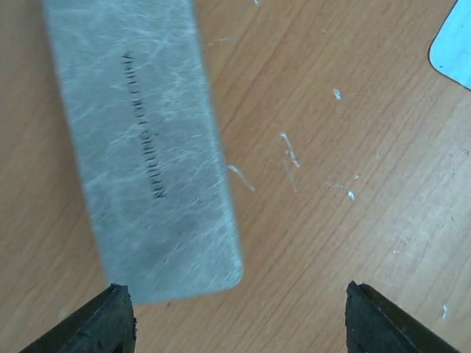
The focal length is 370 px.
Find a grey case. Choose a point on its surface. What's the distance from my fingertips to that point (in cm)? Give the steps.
Where the fingertips would meet: pixel (238, 308), depth ≈ 9.5 cm
Grey case: pixel (118, 9), depth ≈ 16.3 cm
Ahead = object depth - fingertip depth = 16.3 - 9.5 = 6.8 cm
Right of the fingertips ≈ -5.2 cm
Down from the fingertips ≈ -10.7 cm
Distance = √(ahead² + right² + down²) = √(6.8² + (-5.2)² + (-10.7)²) = 13.7 cm
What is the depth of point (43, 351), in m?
0.062
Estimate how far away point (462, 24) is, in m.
0.190
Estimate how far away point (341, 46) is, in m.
0.194
